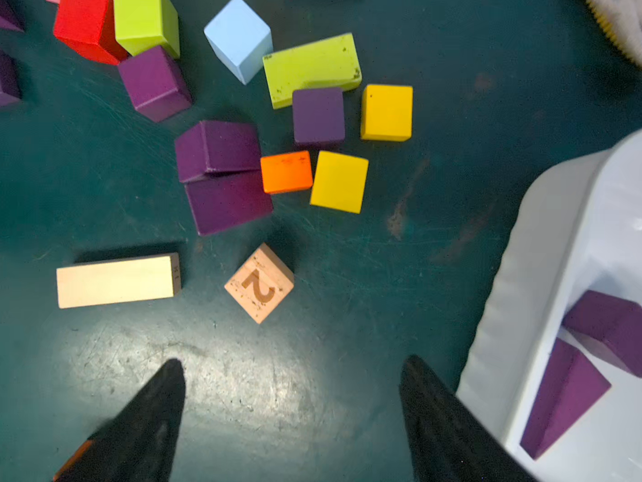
Let's figure out how wide the purple cube @ column 317, row 115 is. Spell it out.
three centimetres
How much distance separates the camera from the white storage bin @ column 532, row 241? Spell it out.
seventeen centimetres
So how far away from us is the purple wedge @ column 563, row 395 in this picture? Spell it out.
seventeen centimetres
The purple cube @ column 317, row 115 — depth? Spell it out.
eighteen centimetres
